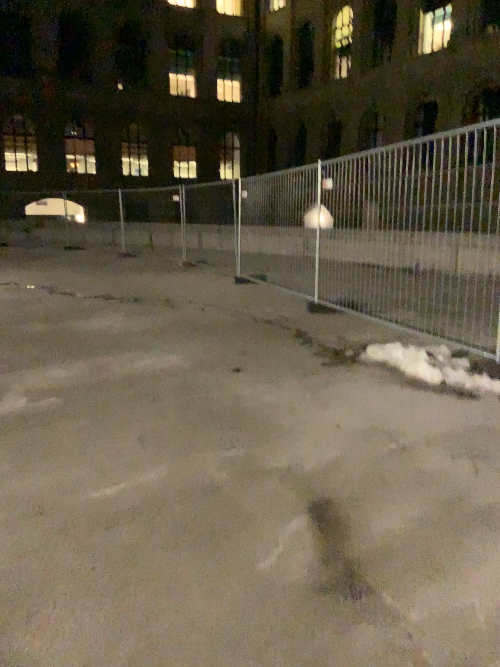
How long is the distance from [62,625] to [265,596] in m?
0.68

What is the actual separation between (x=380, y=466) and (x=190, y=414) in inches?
51.5

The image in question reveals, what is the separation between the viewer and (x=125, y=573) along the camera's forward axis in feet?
6.66

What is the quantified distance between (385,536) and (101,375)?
2.91 meters

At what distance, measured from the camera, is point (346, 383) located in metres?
4.30

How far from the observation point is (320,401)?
3.87 meters

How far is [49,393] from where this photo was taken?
4074mm

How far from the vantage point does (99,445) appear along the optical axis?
313 cm

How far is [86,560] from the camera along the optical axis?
2098 mm

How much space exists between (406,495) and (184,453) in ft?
3.85

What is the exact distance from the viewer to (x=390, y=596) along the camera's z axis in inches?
76.8

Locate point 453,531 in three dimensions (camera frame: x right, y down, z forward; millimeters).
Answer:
(860, 864, 2332)

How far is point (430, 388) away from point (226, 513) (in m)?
2.28

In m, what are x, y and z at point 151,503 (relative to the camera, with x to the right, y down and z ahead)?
(-0.44, 0.80, 2.51)

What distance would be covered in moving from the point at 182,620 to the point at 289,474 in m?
1.07

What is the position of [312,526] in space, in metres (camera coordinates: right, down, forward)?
(0.27, 0.85, 2.34)

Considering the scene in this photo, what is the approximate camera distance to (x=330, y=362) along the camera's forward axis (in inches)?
195

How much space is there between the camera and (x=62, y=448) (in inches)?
122
